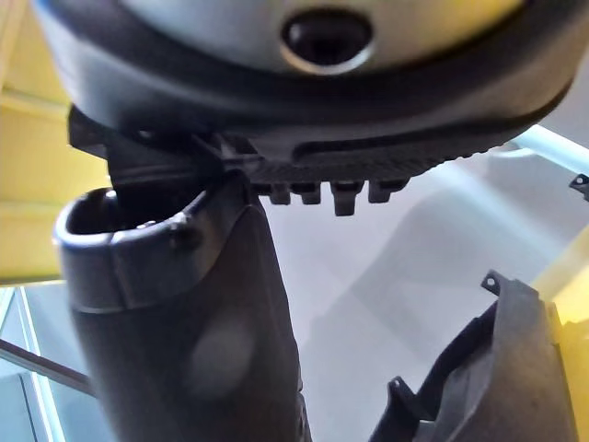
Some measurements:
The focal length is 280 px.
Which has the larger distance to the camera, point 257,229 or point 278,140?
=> point 257,229
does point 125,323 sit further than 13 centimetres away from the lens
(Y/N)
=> N
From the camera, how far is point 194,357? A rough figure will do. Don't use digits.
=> seven centimetres
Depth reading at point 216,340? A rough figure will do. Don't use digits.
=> eight centimetres
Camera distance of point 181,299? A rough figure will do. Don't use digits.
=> seven centimetres
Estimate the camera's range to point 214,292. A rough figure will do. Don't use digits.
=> eight centimetres
